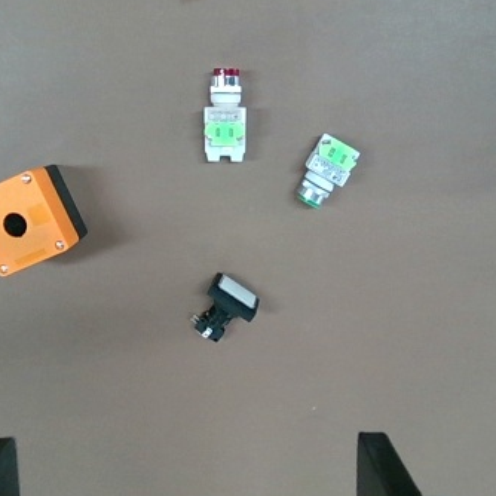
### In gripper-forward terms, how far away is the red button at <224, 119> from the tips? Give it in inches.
14.2

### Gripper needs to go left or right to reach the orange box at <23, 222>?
left

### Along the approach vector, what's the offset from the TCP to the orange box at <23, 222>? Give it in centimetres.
35.5

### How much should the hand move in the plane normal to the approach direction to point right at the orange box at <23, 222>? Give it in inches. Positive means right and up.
-6.8, 1.5

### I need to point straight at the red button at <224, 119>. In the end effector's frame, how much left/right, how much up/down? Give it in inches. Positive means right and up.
0.3, 5.1

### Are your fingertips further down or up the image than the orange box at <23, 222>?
down

